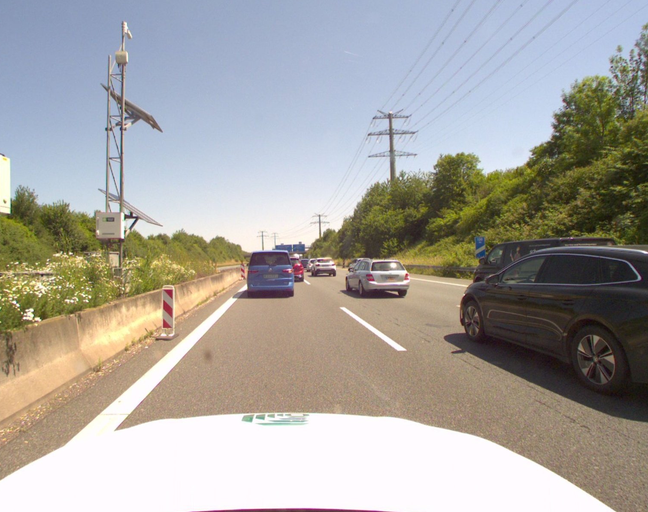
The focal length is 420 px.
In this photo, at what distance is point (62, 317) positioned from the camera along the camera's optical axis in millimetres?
4949

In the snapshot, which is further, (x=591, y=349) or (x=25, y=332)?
(x=591, y=349)

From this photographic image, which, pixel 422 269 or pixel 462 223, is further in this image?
pixel 462 223

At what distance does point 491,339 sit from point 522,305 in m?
1.39

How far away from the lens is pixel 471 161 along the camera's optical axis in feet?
178

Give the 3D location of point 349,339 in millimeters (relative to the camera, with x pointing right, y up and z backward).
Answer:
(431, -1534, -7845)

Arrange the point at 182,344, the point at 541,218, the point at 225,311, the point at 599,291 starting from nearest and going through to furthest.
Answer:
the point at 599,291 → the point at 182,344 → the point at 225,311 → the point at 541,218

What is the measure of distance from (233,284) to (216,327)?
16.5 metres

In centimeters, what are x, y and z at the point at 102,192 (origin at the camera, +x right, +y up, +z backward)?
(-555, 157, -974)

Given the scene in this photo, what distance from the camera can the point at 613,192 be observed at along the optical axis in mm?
23670

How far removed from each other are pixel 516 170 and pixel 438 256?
12.5m

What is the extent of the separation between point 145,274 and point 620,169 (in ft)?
81.5

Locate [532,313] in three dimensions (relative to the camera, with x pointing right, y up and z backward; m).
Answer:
(2.72, -0.76, -5.97)

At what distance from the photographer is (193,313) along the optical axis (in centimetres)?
1151

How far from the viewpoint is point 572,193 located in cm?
2801

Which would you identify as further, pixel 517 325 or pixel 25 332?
pixel 517 325

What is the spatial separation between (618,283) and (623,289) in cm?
25

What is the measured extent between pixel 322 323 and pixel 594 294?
5.68 m

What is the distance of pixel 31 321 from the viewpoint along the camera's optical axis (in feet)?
12.9

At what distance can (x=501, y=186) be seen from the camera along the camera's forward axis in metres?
40.1

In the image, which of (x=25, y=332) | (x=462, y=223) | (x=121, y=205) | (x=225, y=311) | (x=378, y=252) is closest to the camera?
(x=25, y=332)

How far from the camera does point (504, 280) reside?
694 centimetres

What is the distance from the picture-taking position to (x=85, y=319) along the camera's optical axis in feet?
18.3
